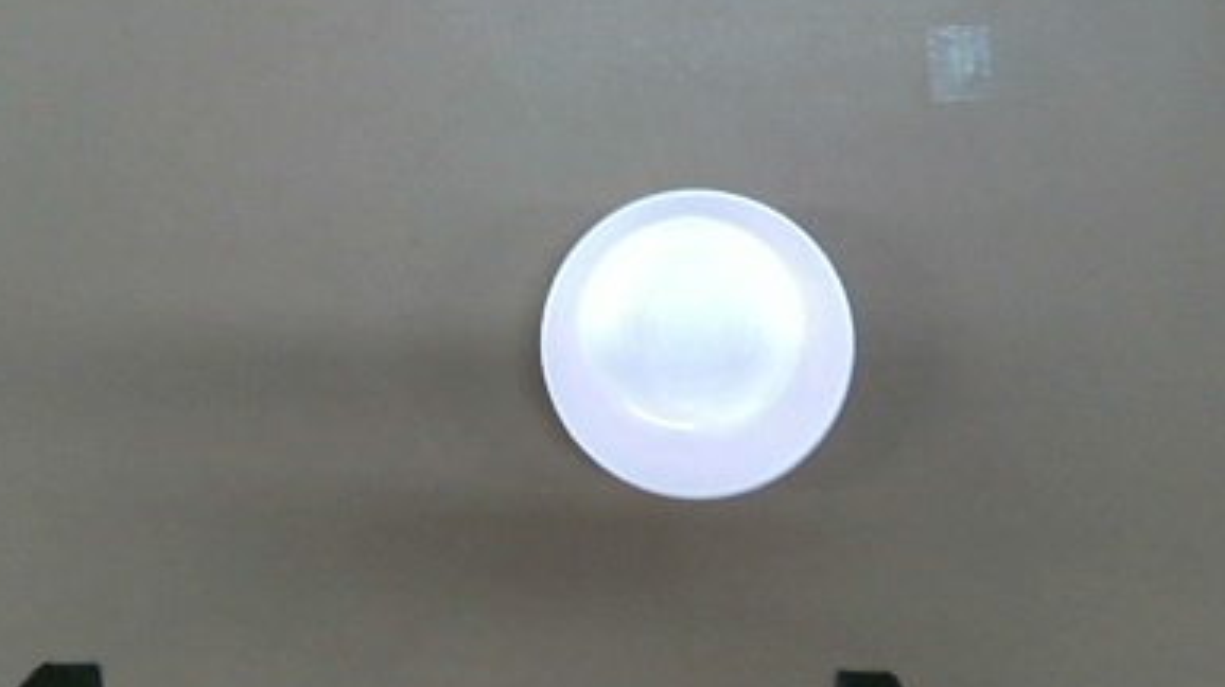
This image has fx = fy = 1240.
Point to the very pale disc, then give the depth in cm. Answer: (701, 341), 51.4 cm
